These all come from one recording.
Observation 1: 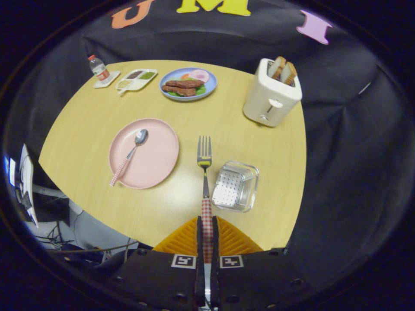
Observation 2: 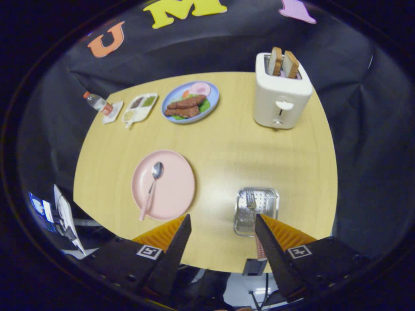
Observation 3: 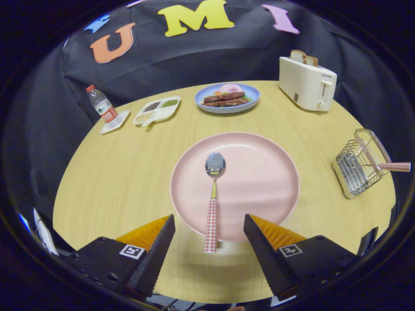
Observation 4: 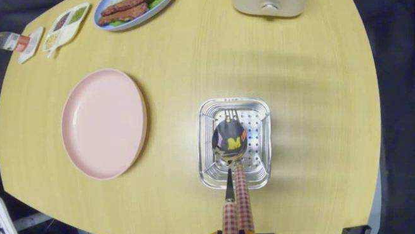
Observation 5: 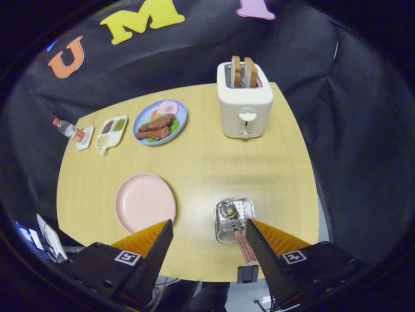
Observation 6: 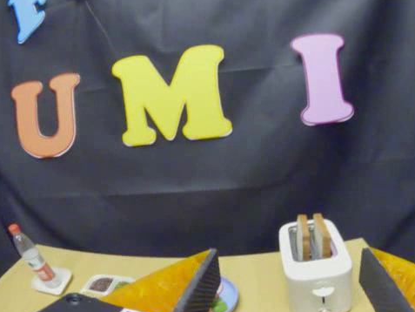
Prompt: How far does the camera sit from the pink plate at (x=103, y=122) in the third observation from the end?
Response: 13.4 inches

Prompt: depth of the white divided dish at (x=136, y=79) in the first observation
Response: 16.6 inches

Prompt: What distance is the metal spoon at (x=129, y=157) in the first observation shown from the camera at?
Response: 12.9 inches

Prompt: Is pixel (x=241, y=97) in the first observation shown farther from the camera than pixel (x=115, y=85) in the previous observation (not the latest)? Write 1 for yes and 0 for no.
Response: 0

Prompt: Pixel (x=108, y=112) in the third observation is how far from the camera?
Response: 15.2 inches

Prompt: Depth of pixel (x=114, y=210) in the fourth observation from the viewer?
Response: 12.6 inches

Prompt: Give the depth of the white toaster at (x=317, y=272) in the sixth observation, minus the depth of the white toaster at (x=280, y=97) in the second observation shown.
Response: 5.8 inches

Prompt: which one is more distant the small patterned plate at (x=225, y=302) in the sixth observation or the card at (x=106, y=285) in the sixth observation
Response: the card

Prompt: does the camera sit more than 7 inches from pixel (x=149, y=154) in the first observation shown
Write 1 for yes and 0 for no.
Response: 1

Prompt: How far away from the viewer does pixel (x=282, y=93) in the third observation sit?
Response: 16.3 inches

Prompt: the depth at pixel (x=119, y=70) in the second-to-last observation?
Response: 18.4 inches

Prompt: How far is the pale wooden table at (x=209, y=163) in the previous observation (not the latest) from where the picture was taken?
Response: 15.6 inches

